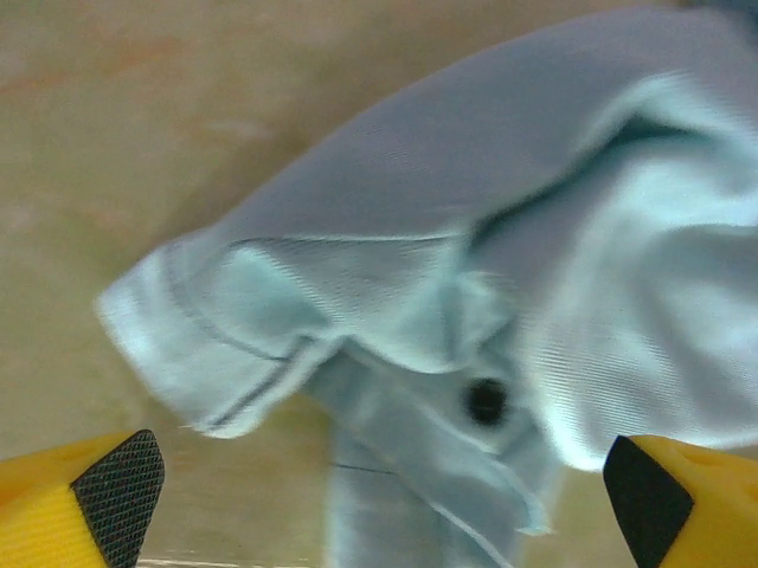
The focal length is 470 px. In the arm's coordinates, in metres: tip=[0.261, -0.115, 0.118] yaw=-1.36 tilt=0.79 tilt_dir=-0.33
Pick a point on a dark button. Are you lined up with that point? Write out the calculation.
Dark button: at (486, 402)
Where the gripper would land if it went straight down: (282, 393)
Gap right in the picture ≈ 0.087 m
Gap up in the picture ≈ -0.006 m
Picture right, in the arm's axes = (cos(yaw), sin(yaw)) = (cos(-1.36), sin(-1.36)) = (0.209, -0.978)
Picture up, in the arm's axes = (-sin(yaw), cos(yaw)) = (0.978, 0.209)
Move = gap right × picture right + gap up × picture up = 0.087 × (0.209, -0.978) + (-0.006) × (0.978, 0.209) = (0.012, -0.086) m
Goal = tip + move = (0.261, -0.115) + (0.012, -0.086) = (0.273, -0.201) m
Distance to move = √(0.012² + (-0.086)²) = 0.087 m
Lined up (within 0.02 m)? 0.087 ≥ 0.02, so no
